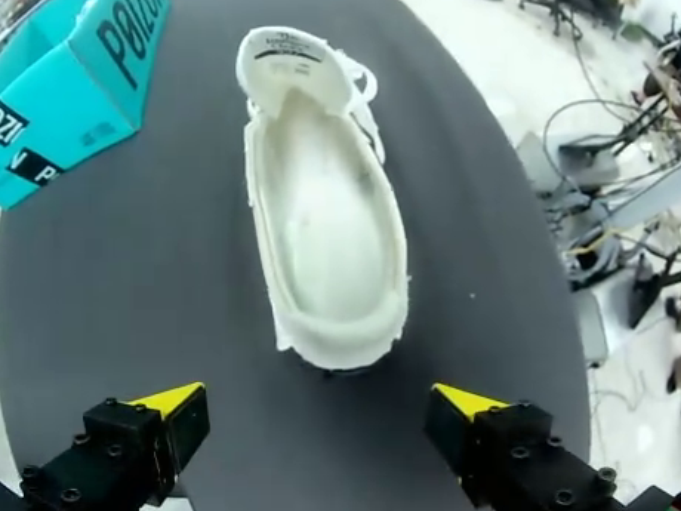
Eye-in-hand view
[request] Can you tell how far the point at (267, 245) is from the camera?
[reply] I'd say 6.5 inches.
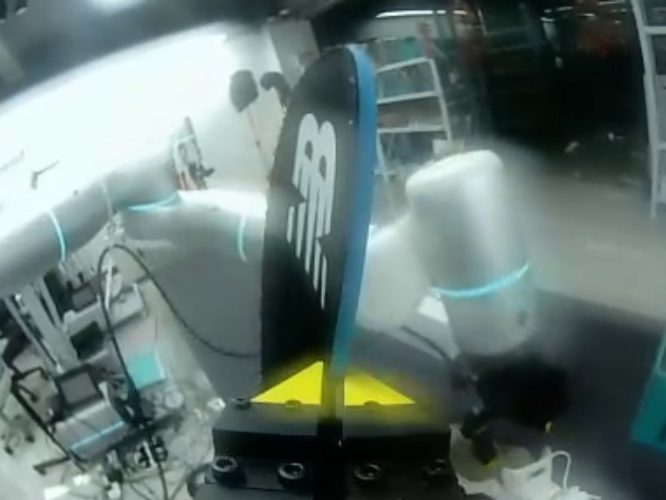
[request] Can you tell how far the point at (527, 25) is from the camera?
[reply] I'd say 116.6 inches.
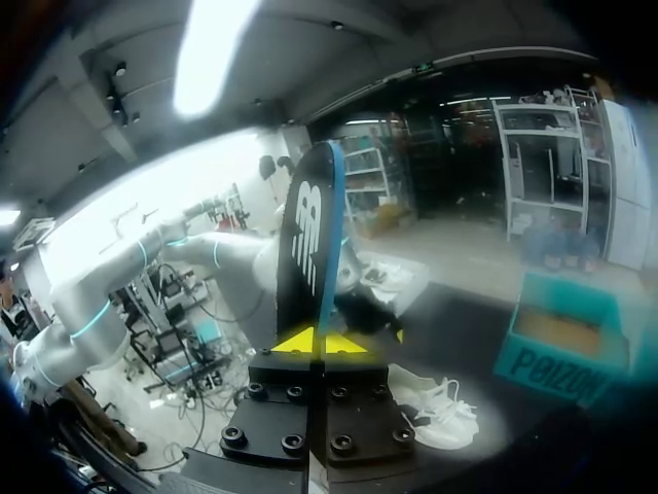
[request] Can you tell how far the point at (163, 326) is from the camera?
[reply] I'd say 63.6 inches.
